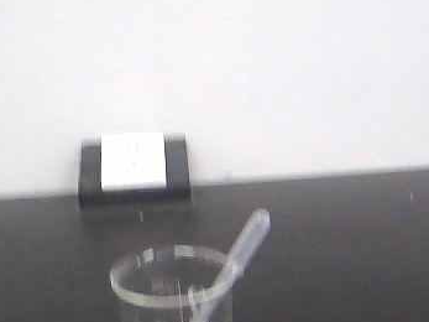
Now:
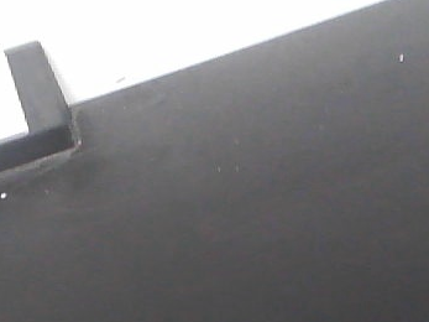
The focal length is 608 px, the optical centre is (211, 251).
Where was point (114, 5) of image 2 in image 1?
[237, 130]
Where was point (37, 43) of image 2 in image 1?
[183, 134]
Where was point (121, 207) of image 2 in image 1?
[212, 232]
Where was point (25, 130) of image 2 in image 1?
[163, 183]
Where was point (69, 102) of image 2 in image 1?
[191, 181]
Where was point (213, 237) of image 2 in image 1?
[263, 251]
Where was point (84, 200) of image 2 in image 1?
[190, 225]
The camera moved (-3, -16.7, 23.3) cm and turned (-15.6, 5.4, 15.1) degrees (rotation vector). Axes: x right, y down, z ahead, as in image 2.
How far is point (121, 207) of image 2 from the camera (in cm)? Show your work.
Match in image 1: (212, 232)
Lens distortion: small
Without the rotation = (212, 232) rotated by (15.6, -5.4, -15.1) degrees = (126, 70)
Shift in y = 70 - 207 = -137 px
Pixels from centre = 70 - 251 = -181 px
Depth = (focal length · move down - pixels from centre · move ahead) / shift = (608 · (-16.7) - (-181) · 23.3) / (-137) = (-10153.6 - (-4217.3)) / (-137) = -5936.3 / (-137) = 43.3 cm
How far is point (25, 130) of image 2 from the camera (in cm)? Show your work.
Match in image 1: (163, 183)
Lens distortion: small
Without the rotation = (163, 183) rotated by (15.6, -5.4, -15.1) degrees = (59, 30)
Shift in y = 30 - 130 = -100 px
Pixels from centre = 30 - 251 = -221 px
Depth = (focal length · move down - pixels from centre · move ahead) / shift = (608 · (-16.7) - (-221) · 23.3) / (-100) = (-10153.6 - (-5149.3)) / (-100) = -5004.3 / (-100) = 50.0 cm
